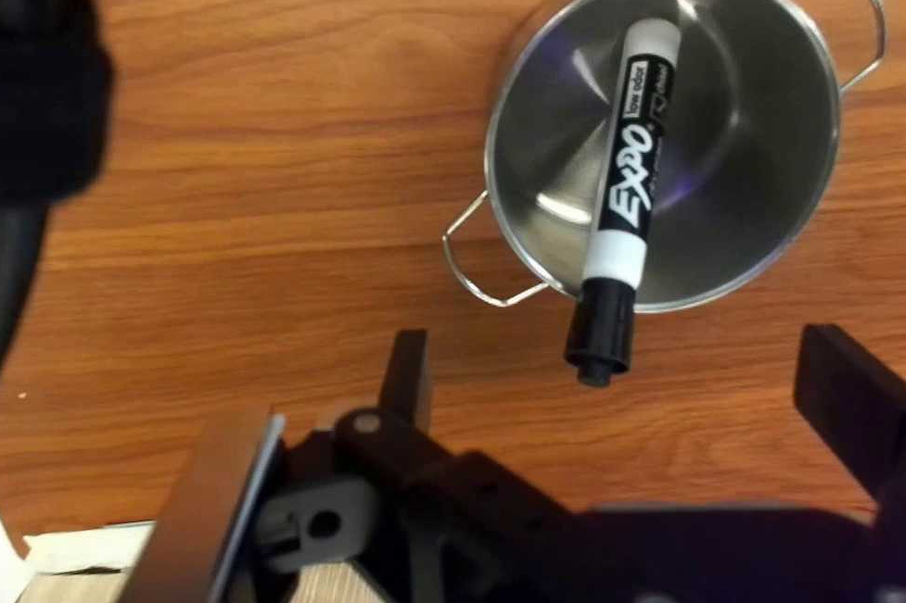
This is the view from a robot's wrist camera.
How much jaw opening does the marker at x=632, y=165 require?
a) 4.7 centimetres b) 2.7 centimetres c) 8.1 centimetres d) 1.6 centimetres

d

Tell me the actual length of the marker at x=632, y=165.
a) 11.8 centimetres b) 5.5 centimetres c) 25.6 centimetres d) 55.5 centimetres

a

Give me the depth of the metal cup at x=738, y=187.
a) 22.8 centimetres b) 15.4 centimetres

a

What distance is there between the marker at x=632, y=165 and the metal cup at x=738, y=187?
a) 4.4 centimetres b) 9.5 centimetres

a

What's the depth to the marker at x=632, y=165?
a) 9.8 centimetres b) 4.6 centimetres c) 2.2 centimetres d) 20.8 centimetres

d

